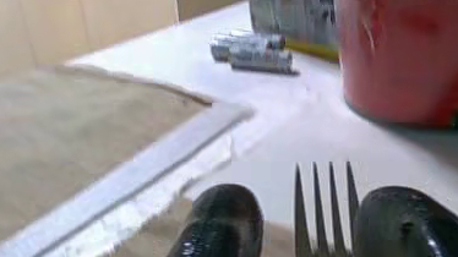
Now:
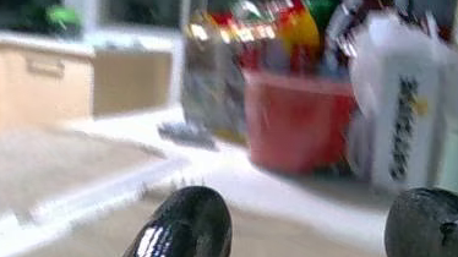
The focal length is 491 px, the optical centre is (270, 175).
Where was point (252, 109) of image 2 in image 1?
[346, 16]
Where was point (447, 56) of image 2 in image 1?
out of view
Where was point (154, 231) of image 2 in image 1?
on the gripper
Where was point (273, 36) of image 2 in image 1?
out of view
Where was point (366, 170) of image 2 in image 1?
out of view
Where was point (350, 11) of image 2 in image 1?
out of view
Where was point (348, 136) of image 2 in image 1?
out of view
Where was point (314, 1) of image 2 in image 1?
out of view
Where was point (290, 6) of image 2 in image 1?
out of view
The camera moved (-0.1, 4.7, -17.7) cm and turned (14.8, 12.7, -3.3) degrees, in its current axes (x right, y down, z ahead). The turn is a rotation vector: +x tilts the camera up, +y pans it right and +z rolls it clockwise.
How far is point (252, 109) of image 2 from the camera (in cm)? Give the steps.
In image 1: (346, 16)
Lens distortion: small
With the camera's turn undone = (346, 16) rotated by (-14.8, -12.7, 3.3) degrees = (240, 151)
Parallax in y = 151 − 109 = 42 px
Pixels from centre = 151 − 175 = -24 px
Depth = (focal length × move down − pixels from centre × move ahead) / parallax = (491 × 4.7 − (-24) × (-17.7)) / 42 = (2307.7 − 424.8) / 42 = 1882.9 / 42 = 44.8 cm
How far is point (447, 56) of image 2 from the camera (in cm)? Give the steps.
In image 1: out of view, so can't triangulate
Depth ≈ 37.0 cm
